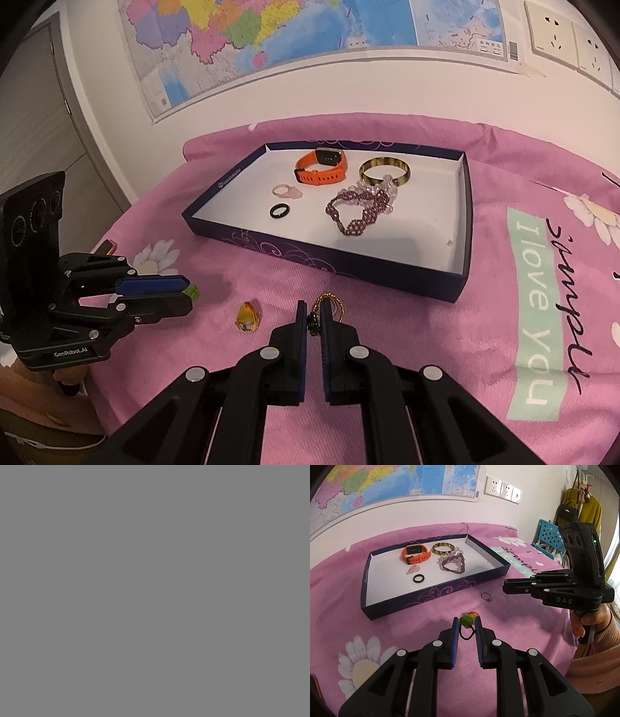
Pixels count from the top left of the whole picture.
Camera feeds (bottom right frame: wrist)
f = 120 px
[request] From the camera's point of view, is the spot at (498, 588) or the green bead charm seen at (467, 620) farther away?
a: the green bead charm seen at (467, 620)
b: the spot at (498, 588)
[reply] b
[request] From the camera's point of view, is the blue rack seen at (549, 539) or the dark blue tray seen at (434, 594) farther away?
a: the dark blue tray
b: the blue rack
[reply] b
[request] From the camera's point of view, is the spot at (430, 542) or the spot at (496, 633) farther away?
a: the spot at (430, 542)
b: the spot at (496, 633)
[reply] a
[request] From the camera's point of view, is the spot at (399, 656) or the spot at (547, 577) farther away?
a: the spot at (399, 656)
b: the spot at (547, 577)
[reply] b
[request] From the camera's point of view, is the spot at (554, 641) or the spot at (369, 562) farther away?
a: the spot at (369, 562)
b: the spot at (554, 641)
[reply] a
